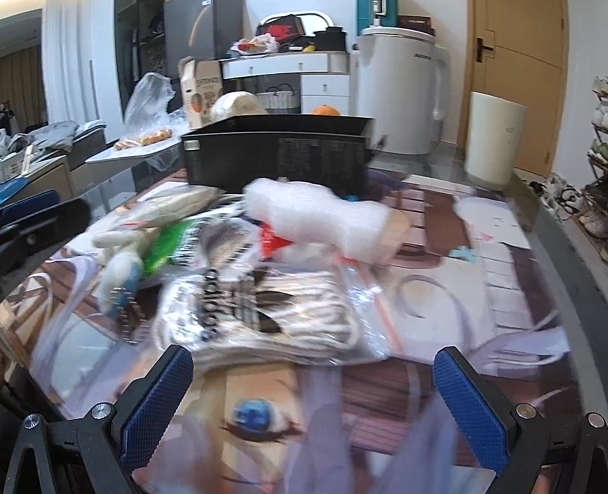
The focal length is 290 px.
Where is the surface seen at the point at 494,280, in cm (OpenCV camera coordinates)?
(14.1, 2.2, 18.3)

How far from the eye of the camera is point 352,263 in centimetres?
18.0

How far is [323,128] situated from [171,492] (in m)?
0.346

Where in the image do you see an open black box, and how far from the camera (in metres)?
[276, 157], 0.236 metres

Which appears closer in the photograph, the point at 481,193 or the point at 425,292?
the point at 425,292

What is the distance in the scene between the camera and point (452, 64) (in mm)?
1790

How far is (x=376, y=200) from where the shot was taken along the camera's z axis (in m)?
0.291

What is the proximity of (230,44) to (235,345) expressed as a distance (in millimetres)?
2653

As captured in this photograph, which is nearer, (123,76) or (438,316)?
(438,316)

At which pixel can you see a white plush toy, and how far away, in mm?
[124, 267], 146 mm

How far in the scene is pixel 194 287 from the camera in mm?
146

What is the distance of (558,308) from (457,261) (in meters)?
0.094

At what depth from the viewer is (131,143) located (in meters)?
1.102

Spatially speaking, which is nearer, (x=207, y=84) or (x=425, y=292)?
(x=425, y=292)

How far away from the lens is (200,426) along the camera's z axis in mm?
105

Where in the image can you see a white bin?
(493,145)

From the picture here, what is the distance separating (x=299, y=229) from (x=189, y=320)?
8.4cm

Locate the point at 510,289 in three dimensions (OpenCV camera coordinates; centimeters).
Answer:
(15.1, 2.8, 17.4)

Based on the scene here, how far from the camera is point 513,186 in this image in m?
0.360

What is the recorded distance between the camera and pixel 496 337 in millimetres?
140
